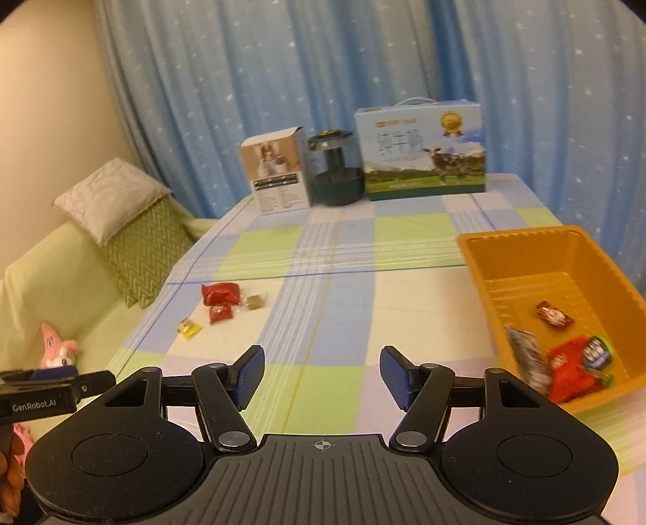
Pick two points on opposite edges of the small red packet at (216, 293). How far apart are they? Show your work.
Physical size ≈ 6.1 cm
Edge pixels: (202, 295), (240, 292)
Size in the image = √((240 − 202)² + (295 − 292)²) = 38 px
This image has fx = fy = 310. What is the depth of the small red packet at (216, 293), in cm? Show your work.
Distance from the camera = focal length × physical size / size in the image = 310 × 6.1 / 38 = 49.8 cm
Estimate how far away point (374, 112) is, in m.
0.552
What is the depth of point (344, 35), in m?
0.683
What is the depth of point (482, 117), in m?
0.502
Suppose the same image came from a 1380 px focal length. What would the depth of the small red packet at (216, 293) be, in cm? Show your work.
Distance from the camera = focal length × physical size / size in the image = 1380 × 6.1 / 38 = 221.5 cm
